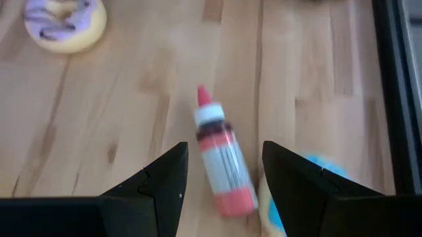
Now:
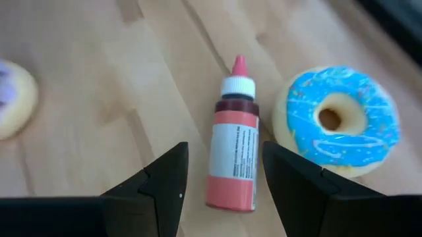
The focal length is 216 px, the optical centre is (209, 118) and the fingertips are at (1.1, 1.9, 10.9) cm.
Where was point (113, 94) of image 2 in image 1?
[159, 71]
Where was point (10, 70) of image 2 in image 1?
[94, 3]
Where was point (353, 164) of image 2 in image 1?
out of view
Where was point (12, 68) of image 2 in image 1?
[96, 2]
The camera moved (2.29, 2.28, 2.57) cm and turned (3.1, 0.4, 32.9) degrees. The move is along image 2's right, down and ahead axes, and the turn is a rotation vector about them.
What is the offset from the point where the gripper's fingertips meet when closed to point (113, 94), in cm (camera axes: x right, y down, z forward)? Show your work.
Same point in image 1: (159, 71)
Lens distortion: small
Without the rotation = (159, 71) rotated by (-3.1, -0.4, -32.9) degrees = (144, 117)
Parallax in x = 144 - 113 = 31 px
Pixels from centre = 144 - 209 = -65 px
Depth = (focal length × move right - pixels from centre × move ahead) / parallax = (216 × 2.29 - (-65) × 2.57) / 31 = (494.64 - (-167.05)) / 31 = 661.69 / 31 = 21.3 cm
Right of the camera = (x - centre x) × depth / focal length = (113 - 209) × 21.3 / 216 = -9.5 cm
Down from the camera = (y - centre y) × depth / focal length = (94 - 118) × 21.3 / 216 = -2.4 cm
Offset = (right, down, depth) - fingertips = (-9.5, -2.4, 21.3) - (1.1, 1.9, 10.9) = (-10.6, -4.3, 10.4) cm
Would closing now pinch that exact spot? no
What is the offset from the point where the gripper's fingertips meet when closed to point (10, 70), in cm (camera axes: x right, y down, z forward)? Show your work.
Same point in image 1: (94, 3)
Lens distortion: small
Without the rotation = (94, 3) rotated by (-3.1, -0.4, -32.9) degrees = (54, 96)
Parallax in x = 54 - 10 = 44 px
Pixels from centre = 54 - 209 = -155 px
Depth = (focal length × move right - pixels from centre × move ahead) / parallax = (216 × 2.29 - (-155) × 2.57) / 44 = (494.64 - (-398.35)) / 44 = 892.99 / 44 = 20.3 cm
Right of the camera ≈ -18.9 cm
Down from the camera ≈ -4.7 cm
Offset = (right, down, depth) - fingertips = (-18.9, -4.7, 20.3) - (1.1, 1.9, 10.9) = (-20.0, -6.6, 9.4) cm
Would closing now pinch that exact spot? no
